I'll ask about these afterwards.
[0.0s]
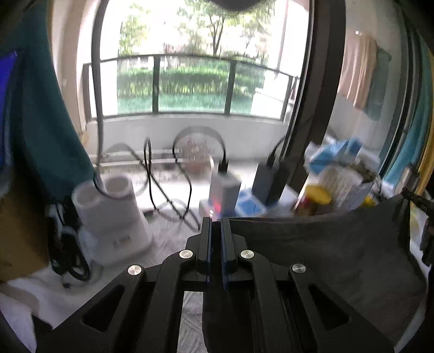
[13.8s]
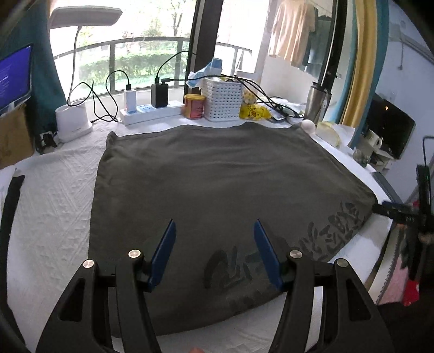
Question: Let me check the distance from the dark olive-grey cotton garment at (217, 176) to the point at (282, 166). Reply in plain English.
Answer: Estimated: 0.13 meters.

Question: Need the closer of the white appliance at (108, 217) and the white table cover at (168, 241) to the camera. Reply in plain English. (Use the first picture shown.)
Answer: The white appliance is closest.

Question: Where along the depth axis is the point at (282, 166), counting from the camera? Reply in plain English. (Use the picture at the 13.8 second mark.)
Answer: 0.30 meters or so.

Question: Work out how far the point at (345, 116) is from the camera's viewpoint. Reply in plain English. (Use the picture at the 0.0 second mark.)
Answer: Its depth is about 1.51 meters.

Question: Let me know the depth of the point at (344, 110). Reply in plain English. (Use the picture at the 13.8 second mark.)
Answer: About 0.64 meters from the camera.

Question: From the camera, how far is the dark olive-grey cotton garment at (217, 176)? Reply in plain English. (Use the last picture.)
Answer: 0.26 meters.

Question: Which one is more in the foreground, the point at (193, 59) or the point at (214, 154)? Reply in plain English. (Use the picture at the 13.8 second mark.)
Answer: The point at (214, 154).

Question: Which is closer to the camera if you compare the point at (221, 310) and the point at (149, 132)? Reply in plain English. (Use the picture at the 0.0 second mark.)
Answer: The point at (221, 310) is in front.

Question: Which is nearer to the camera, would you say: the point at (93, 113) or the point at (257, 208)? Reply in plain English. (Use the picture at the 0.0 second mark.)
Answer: The point at (257, 208), it seems.

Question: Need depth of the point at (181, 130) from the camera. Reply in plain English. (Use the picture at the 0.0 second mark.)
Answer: 1.52 meters.

